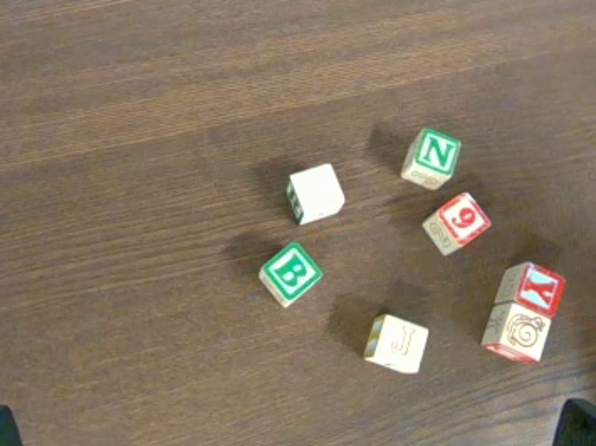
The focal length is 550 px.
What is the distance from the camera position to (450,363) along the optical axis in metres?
0.387

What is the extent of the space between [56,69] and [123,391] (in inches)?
9.69

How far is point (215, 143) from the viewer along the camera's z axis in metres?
0.414

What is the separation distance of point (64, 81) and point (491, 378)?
0.384m

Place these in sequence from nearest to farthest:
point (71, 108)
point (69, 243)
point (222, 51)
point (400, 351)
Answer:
1. point (400, 351)
2. point (69, 243)
3. point (71, 108)
4. point (222, 51)

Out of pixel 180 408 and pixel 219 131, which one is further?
pixel 219 131

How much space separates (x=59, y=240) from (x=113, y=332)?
0.076 metres

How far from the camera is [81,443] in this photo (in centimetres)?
34.4

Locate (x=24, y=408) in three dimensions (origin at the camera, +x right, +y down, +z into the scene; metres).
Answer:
(-0.177, 0.120, 0.345)

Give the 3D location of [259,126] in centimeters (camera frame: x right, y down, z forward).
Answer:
(-3.0, -7.4, 42.2)

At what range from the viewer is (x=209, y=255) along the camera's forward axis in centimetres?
38.9

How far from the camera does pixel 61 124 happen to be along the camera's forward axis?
403 mm

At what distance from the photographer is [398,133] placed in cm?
43.5

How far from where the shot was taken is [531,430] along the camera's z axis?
14.93 inches

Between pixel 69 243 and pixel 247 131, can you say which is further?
pixel 247 131

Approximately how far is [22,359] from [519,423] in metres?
0.343

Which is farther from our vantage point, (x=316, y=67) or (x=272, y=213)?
(x=316, y=67)

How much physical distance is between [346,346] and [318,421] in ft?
0.180

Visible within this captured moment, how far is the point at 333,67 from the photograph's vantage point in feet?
1.457

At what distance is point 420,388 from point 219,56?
11.60 inches

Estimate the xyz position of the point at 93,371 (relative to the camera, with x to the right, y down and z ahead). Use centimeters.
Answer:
(-13.6, 9.9, 35.7)

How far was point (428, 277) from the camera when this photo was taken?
0.403 metres

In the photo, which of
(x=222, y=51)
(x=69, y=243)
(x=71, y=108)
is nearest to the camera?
(x=69, y=243)
